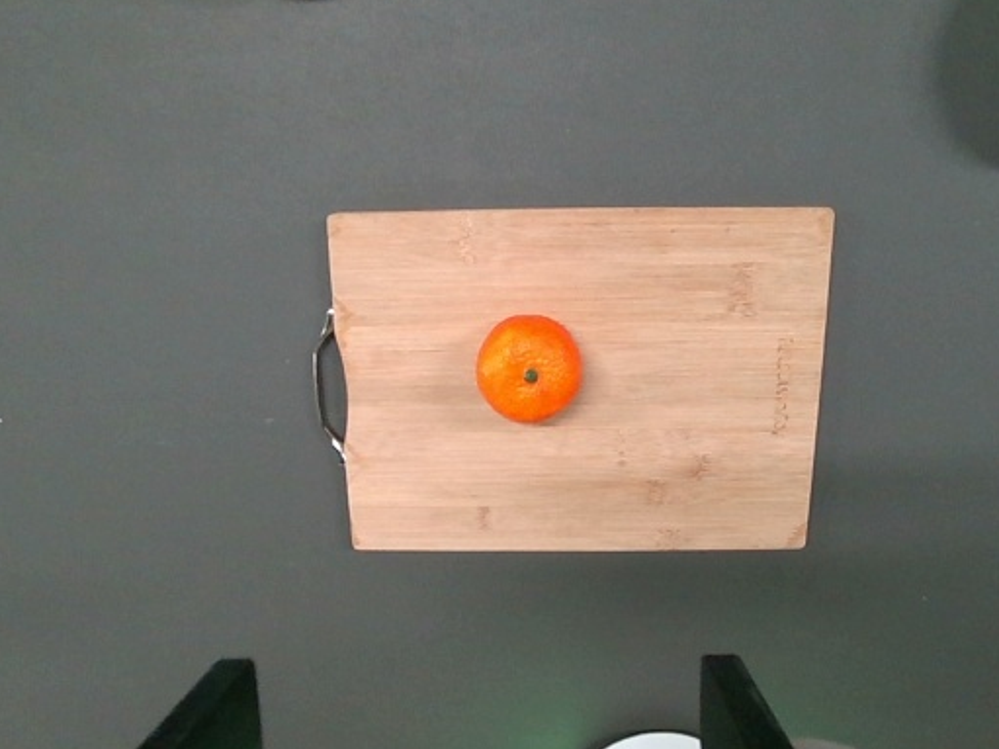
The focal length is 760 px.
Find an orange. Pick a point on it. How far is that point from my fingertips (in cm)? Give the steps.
Where the fingertips would meet: at (482, 705), depth ≈ 16.4 cm
Orange: at (530, 356), depth ≈ 46.4 cm
Forward = object depth - fingertip depth = 46.4 - 16.4 = 30.0 cm
Right of the fingertips ≈ 1.1 cm
Down from the fingertips ≈ -10.0 cm
Distance = sqrt(forward^2 + right^2 + down^2) = sqrt(30.0^2 + 1.1^2 + (-10.0)^2) = 31.6 cm
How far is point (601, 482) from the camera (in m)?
0.539
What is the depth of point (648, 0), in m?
0.472
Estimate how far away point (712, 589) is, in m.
0.569
